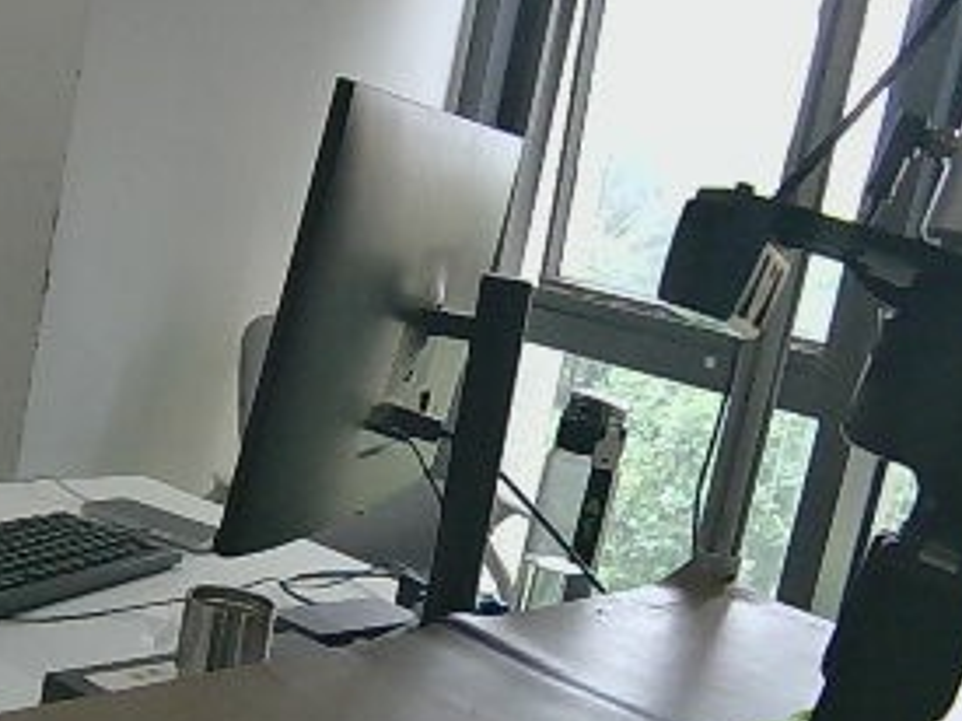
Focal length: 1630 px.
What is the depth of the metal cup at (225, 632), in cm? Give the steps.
True size ≈ 5.4 cm
Edge pixels: (179, 626), (266, 639)
Size in the image = √((266 − 179)² + (639 − 626)²) = 88 px
Depth = focal length × true size ÷ size in the image = 1630 × 5.4 ÷ 88 = 100.0 cm
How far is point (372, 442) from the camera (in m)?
1.250
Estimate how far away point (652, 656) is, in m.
1.150
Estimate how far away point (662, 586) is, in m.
1.370
